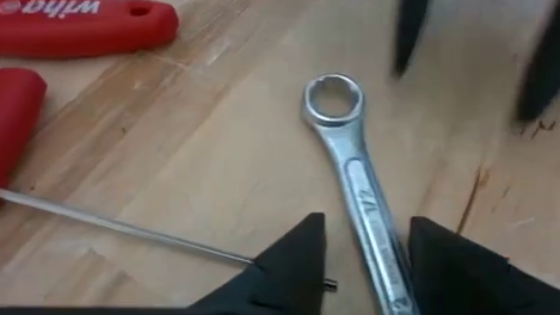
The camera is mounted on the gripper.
Query: Depth estimate for the slim silver wrench at <355, 181>, please.
Result: 4.7 in
Query: How far does the slim silver wrench at <355, 181> sit to either side of the jaws?
Result: 0.1 in left
Query: In the gripper's camera frame: up or down to point at the slim silver wrench at <355, 181>?
Result: up
